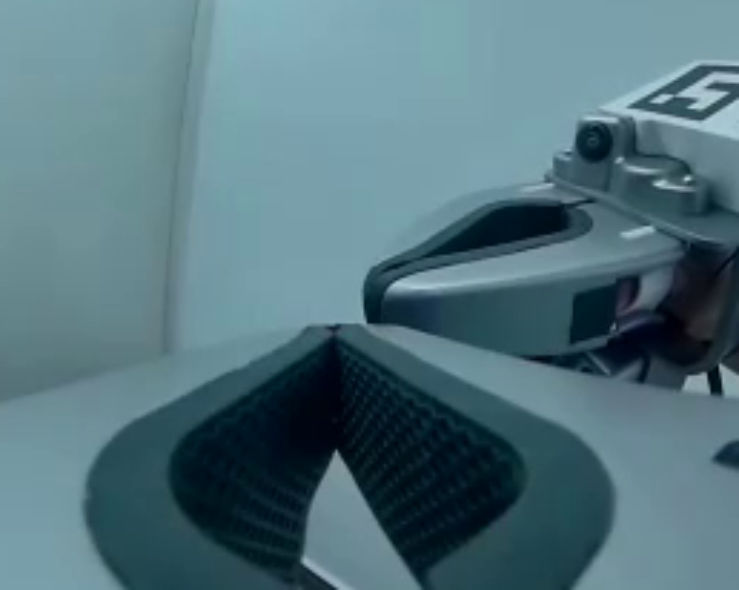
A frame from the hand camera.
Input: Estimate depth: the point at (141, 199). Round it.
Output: 39 in.
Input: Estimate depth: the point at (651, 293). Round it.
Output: 6 in.
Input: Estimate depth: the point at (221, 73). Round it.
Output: 35 in.
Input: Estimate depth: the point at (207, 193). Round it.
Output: 40 in.
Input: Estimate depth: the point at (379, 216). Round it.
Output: 32 in.
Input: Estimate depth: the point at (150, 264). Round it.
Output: 43 in.
